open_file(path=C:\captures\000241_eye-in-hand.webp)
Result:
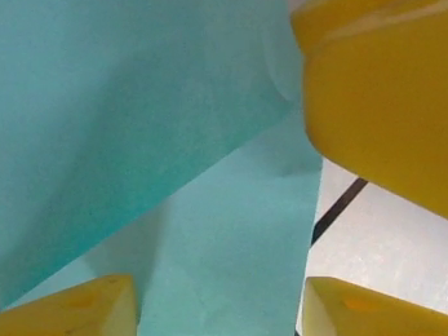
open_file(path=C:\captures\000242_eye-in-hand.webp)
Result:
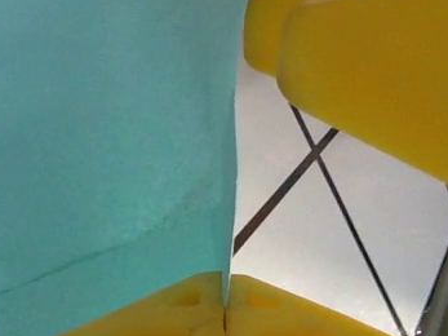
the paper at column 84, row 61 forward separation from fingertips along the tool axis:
0.062 meters
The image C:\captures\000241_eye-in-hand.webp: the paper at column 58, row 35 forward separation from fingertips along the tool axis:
0.049 meters
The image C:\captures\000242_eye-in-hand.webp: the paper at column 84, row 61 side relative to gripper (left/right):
Left
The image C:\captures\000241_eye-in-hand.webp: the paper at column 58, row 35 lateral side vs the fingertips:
Left
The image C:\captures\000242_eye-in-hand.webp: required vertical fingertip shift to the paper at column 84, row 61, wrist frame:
0.024 meters up
